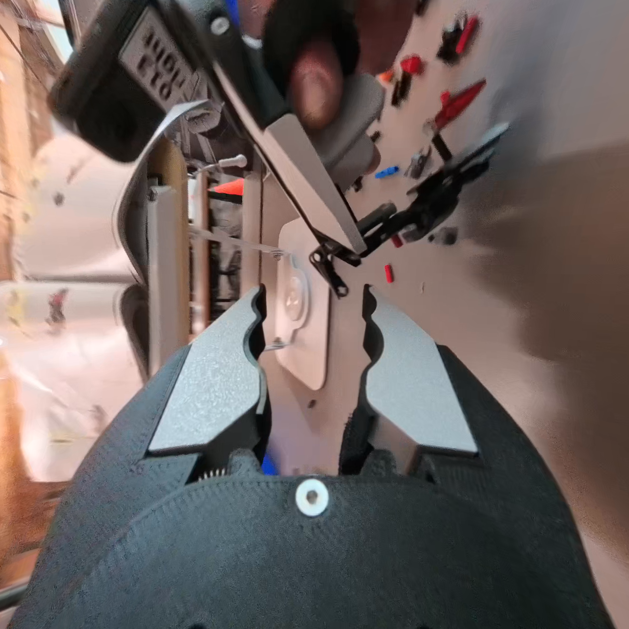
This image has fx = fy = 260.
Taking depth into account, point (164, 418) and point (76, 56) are 0.186 meters apart.
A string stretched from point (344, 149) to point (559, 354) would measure 0.140 meters.
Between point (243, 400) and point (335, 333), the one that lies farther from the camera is point (335, 333).
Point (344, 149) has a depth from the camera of 0.117 meters.
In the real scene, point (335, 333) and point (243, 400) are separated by 0.231 meters, point to point.
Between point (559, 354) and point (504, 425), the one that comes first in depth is point (504, 425).
